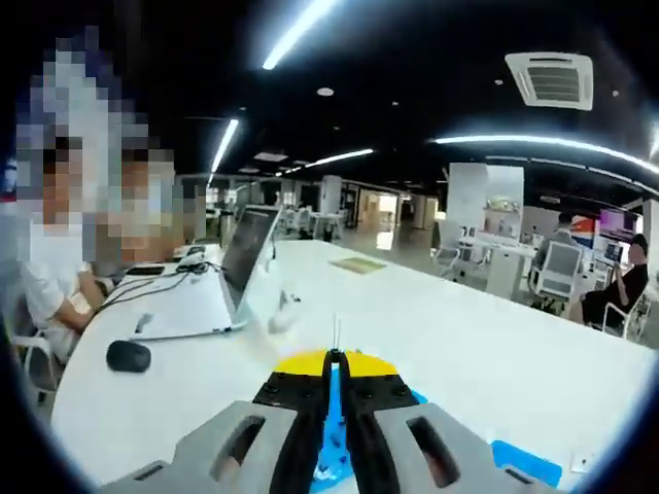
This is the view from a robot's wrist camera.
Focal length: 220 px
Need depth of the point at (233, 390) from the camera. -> 0.23 m
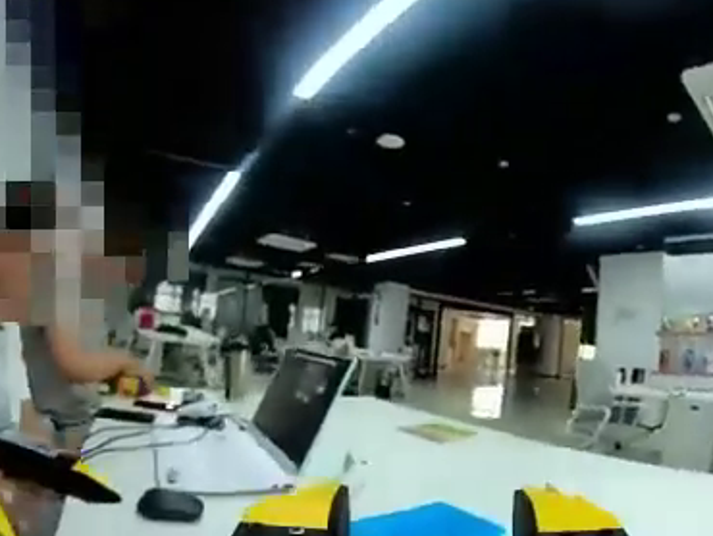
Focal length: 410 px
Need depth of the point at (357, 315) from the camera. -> 5.06 m
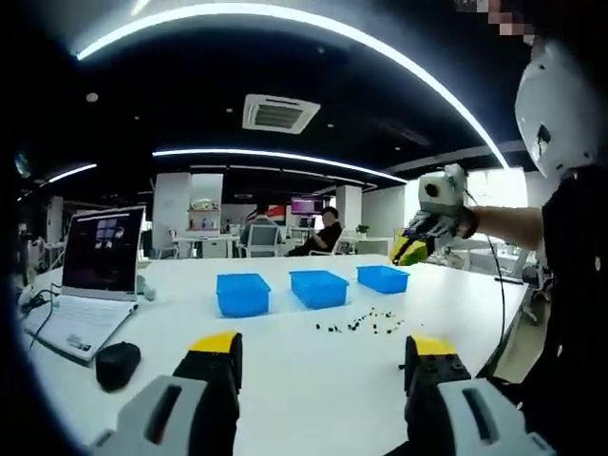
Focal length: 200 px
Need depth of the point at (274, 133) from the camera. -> 2.89 m
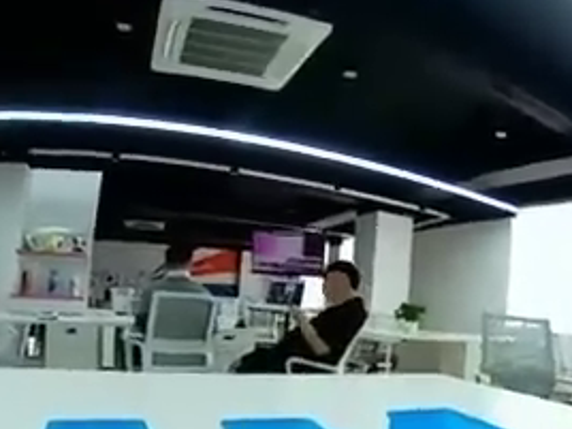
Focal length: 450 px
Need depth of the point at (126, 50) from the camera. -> 2.82 m
